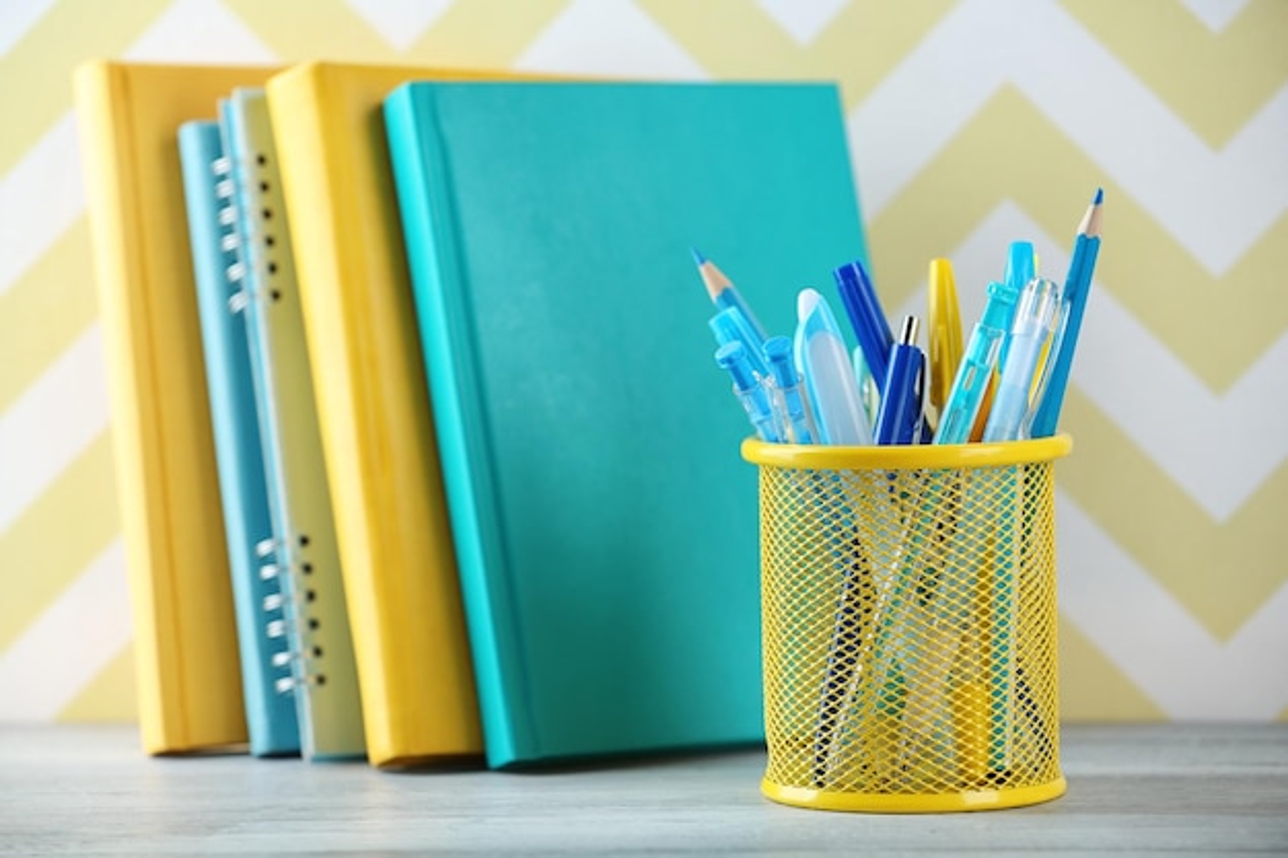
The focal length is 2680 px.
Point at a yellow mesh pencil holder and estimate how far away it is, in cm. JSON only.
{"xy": [908, 626], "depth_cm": 75.6}
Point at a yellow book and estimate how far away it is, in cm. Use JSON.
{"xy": [373, 410], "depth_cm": 82.7}
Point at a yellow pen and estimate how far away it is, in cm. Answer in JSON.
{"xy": [943, 334], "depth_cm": 78.1}
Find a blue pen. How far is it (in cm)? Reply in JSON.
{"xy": [978, 367], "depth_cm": 75.4}
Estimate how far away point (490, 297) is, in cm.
83.6
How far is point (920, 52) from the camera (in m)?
0.936
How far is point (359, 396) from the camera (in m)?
0.826
